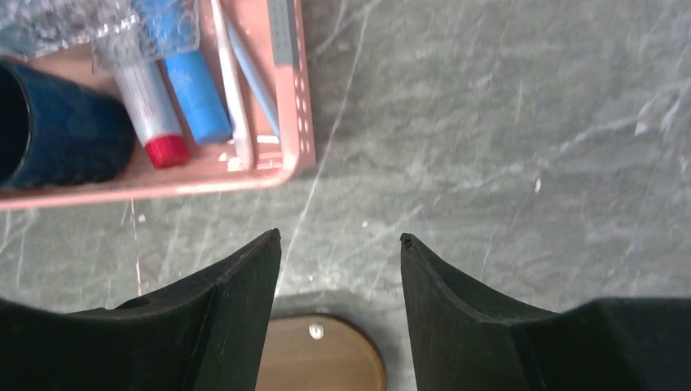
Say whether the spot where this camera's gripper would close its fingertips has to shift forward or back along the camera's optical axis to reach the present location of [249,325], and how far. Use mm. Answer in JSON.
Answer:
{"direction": "back", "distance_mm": 42}

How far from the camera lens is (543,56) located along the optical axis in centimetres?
24.4

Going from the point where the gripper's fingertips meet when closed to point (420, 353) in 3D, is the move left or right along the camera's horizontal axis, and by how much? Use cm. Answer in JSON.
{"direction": "right", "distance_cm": 2.6}

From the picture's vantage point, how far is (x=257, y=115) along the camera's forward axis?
0.28 meters

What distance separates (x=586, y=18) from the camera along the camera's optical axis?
0.778ft

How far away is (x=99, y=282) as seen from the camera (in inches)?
13.05

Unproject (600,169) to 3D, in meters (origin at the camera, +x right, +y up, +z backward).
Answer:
(0.174, 0.017, -0.244)

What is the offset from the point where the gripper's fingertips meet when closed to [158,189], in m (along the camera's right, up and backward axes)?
(-0.112, 0.021, -0.065)

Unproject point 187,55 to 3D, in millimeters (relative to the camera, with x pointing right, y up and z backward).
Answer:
(-124, 104, -265)

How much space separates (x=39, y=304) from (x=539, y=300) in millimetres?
459

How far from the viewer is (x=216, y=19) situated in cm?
26.6

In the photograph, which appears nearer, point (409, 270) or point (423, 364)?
point (423, 364)

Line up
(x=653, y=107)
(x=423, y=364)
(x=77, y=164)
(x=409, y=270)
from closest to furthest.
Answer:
1. (x=423, y=364)
2. (x=409, y=270)
3. (x=653, y=107)
4. (x=77, y=164)

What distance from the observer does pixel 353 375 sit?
263 mm

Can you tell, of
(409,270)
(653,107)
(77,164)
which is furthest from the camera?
(77,164)

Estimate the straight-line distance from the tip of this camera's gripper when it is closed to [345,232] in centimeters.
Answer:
13.4

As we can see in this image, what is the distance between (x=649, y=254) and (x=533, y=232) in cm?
7.7

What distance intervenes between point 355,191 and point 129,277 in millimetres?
228

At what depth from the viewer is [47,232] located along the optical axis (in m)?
0.34

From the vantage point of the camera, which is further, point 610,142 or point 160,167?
point 160,167

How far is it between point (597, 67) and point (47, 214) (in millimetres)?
481

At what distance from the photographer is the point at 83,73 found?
12.19 inches

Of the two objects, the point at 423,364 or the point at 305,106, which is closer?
the point at 423,364

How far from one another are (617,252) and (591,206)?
0.04 meters

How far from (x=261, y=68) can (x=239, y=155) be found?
71mm

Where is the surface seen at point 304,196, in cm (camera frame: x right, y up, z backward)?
(-3.8, -0.2, -28.6)

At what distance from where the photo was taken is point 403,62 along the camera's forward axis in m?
0.26
